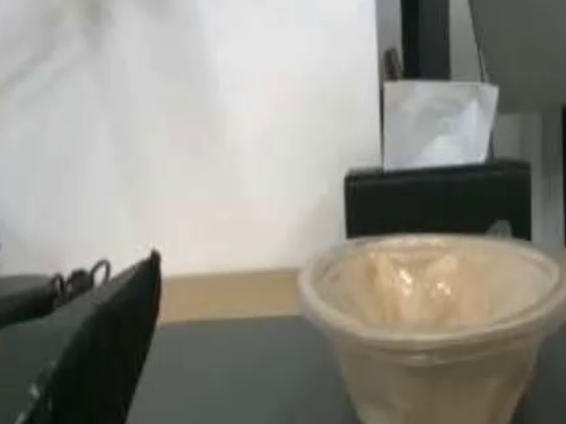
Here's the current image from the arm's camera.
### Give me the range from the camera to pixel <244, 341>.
~57.4 cm

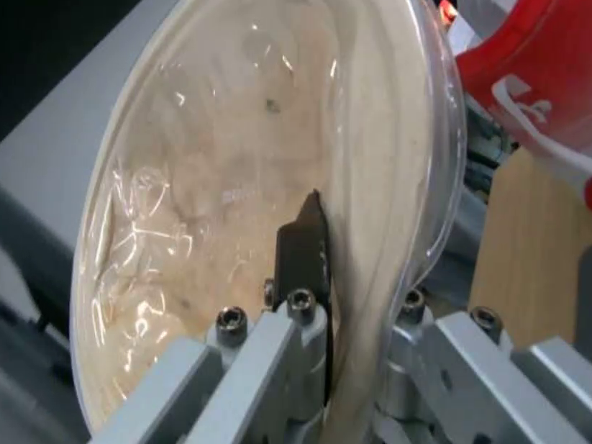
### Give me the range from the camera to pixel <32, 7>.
~267.0 cm

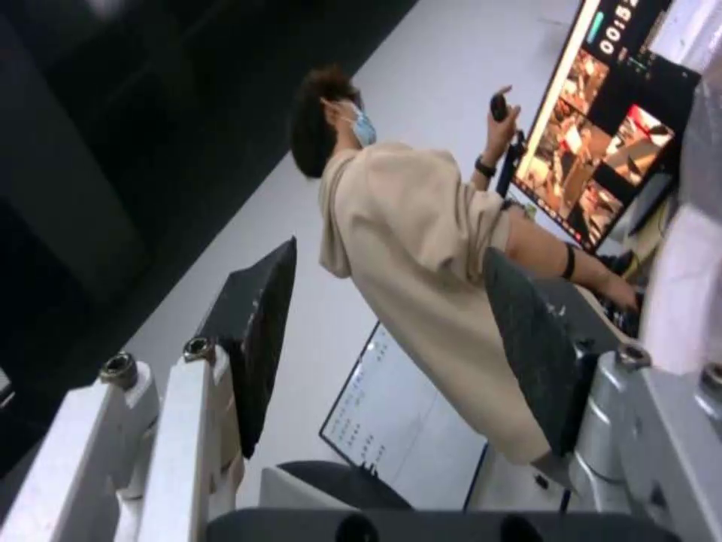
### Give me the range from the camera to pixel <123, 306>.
~295.1 cm

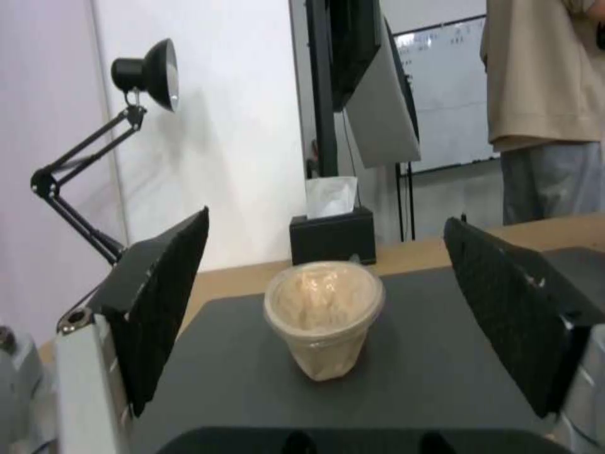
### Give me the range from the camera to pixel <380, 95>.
~179.9 cm

